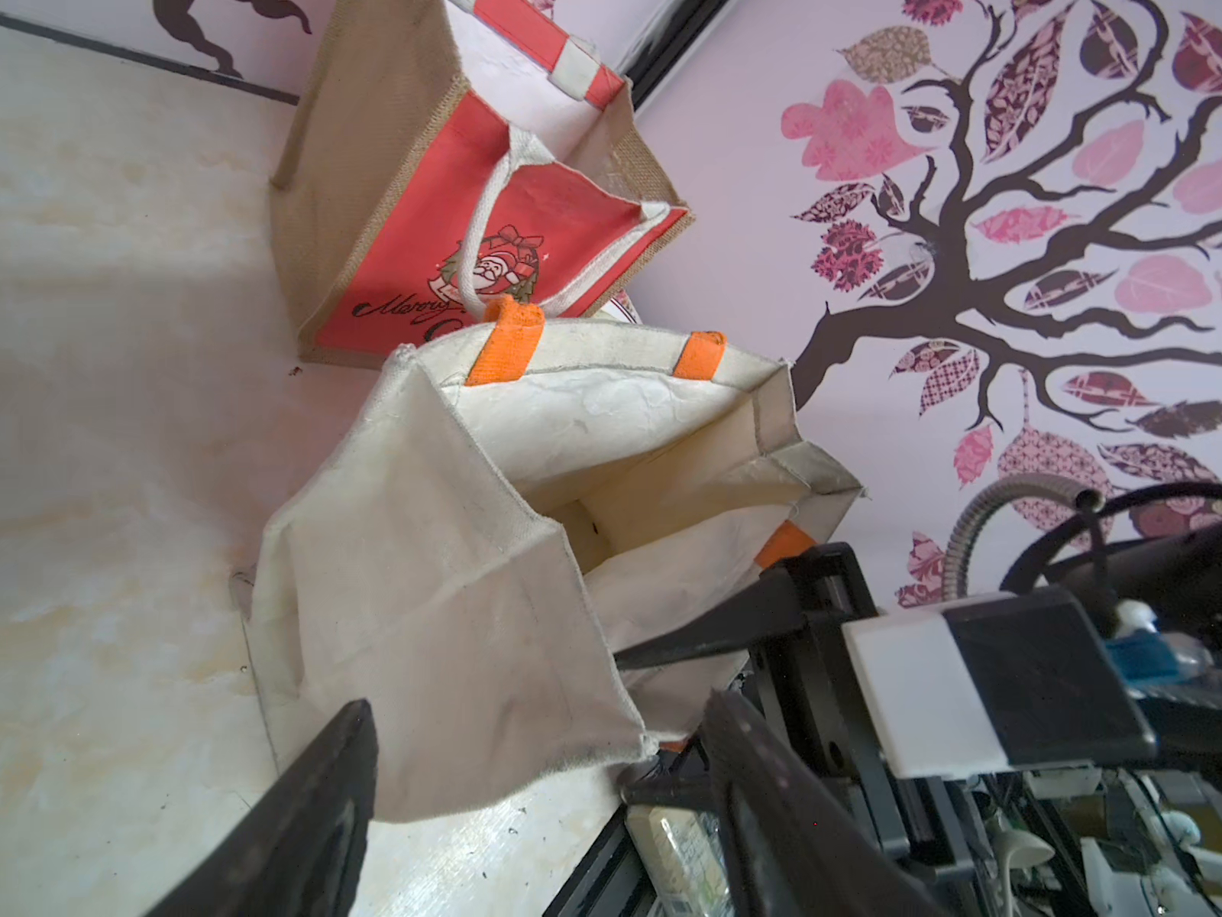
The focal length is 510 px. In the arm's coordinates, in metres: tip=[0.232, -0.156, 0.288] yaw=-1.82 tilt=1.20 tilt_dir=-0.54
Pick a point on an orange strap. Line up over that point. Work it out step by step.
Orange strap: pixel (518, 319)
Spot straight below the gripper: (235, 803)
Offset right in the picture ~ 0.024 m
Offset up in the picture ~ 0.163 m
Picture right, in the arm's axes = (cos(yaw), sin(yaw)) = (cos(-1.82), sin(-1.82)) = (-0.247, -0.969)
Picture up, in the arm's axes = (-sin(yaw), cos(yaw)) = (0.969, -0.247)
Move = offset right * picture right + offset up * picture up = 0.024 * (-0.247, -0.969) + 0.163 * (0.969, -0.247) = (0.152, -0.064) m
Goal = tip + move = (0.232, -0.156) + (0.152, -0.064) = (0.384, -0.220) m
Length of the move = sqrt(0.152**2 + (-0.064)**2) = 0.165 m
Lined up before moving (within 0.02 m)? 0.165 >= 0.02, so no
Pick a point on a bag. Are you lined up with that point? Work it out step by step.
Bag: pixel (406, 173)
Spot straight below the gripper: (235, 803)
Offset right in the picture ~ -0.032 m (measured parallel to the ground, though from here the point appears right of the landing spot)
Offset up in the picture ~ 0.282 m
Picture right, in the arm's axes = (cos(yaw), sin(yaw)) = (cos(-1.82), sin(-1.82)) = (-0.247, -0.969)
Picture up, in the arm's axes = (-sin(yaw), cos(yaw)) = (0.969, -0.247)
Move = offset right * picture right + offset up * picture up = -0.032 * (-0.247, -0.969) + 0.282 * (0.969, -0.247) = (0.281, -0.039) m
Goal = tip + move = (0.232, -0.156) + (0.281, -0.039) = (0.513, -0.195) m
Length of the move = sqrt(0.281**2 + (-0.039)**2) = 0.284 m
Lined up (within 0.02 m)? 0.284 >= 0.02, so no
